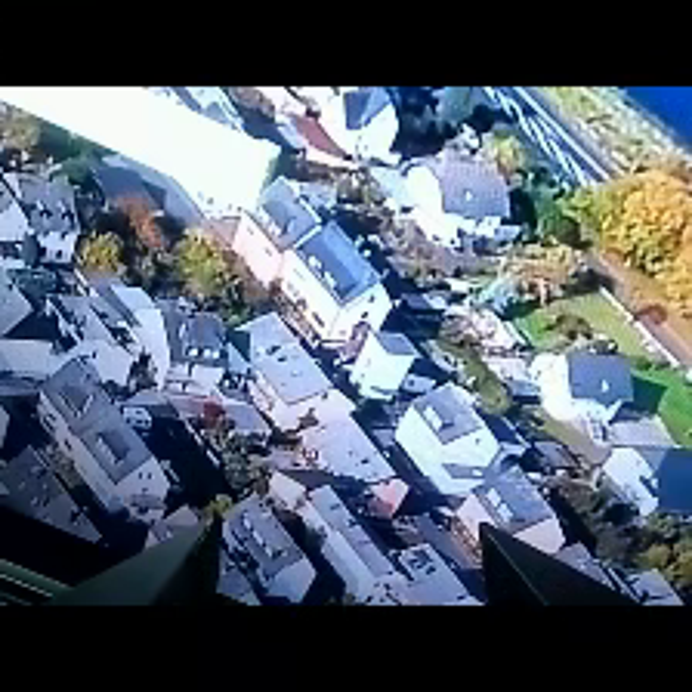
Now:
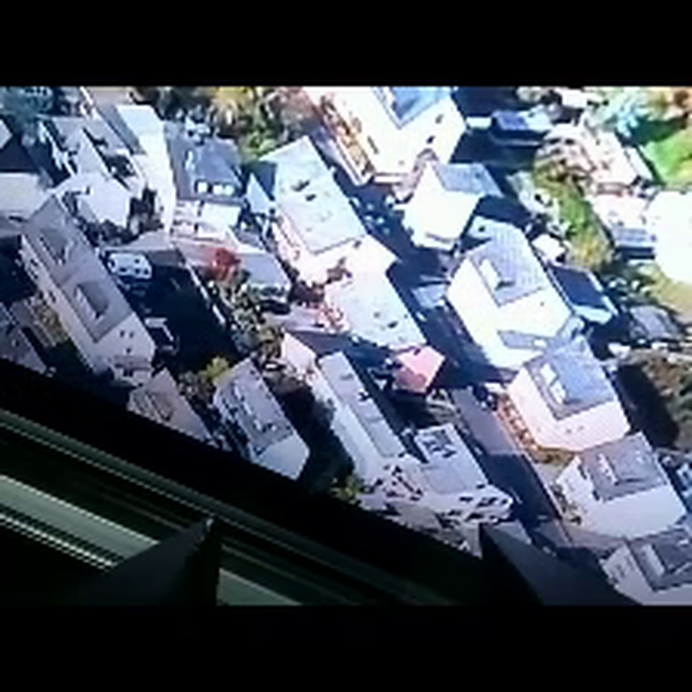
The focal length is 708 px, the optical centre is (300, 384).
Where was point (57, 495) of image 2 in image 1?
out of view
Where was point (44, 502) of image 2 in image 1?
out of view
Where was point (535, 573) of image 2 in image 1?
on the gripper
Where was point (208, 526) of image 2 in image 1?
on the gripper
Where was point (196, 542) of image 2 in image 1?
on the gripper
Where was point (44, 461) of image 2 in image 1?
out of view
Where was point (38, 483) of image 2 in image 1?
out of view
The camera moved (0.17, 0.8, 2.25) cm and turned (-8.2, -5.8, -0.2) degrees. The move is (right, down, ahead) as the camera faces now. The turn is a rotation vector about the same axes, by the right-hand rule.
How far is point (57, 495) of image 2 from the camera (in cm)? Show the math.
Match in image 1: out of view, so can't triangulate
Depth ≈ 45.4 cm
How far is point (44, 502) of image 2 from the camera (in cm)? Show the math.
Match in image 1: out of view, so can't triangulate
Depth ≈ 45.8 cm
